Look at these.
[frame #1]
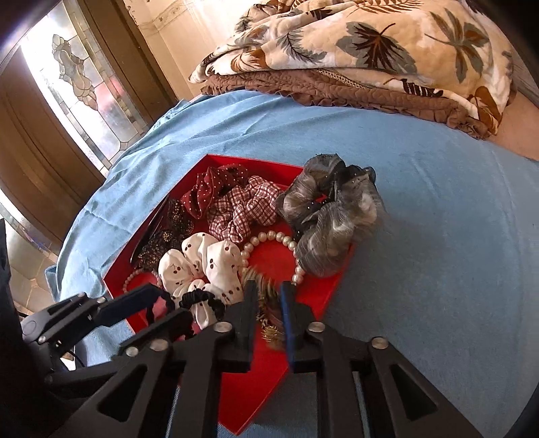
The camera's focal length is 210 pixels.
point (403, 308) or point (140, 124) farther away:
Point (140, 124)
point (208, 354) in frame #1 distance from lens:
6 centimetres
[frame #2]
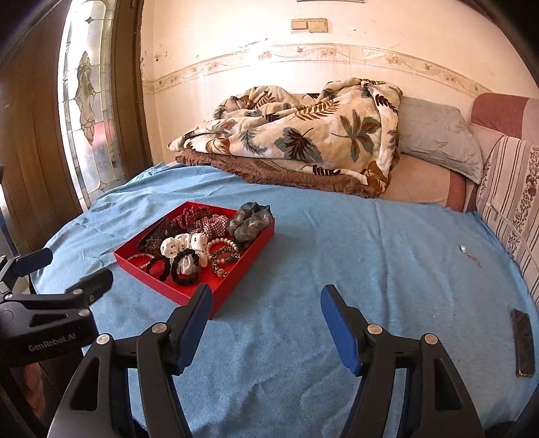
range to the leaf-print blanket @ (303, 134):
55 centimetres
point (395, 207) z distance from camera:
51 centimetres
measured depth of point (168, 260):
31 centimetres
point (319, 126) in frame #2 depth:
53 centimetres
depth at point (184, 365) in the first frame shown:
6 centimetres
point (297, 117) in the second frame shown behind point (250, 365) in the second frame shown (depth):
38 centimetres
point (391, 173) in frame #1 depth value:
22 centimetres
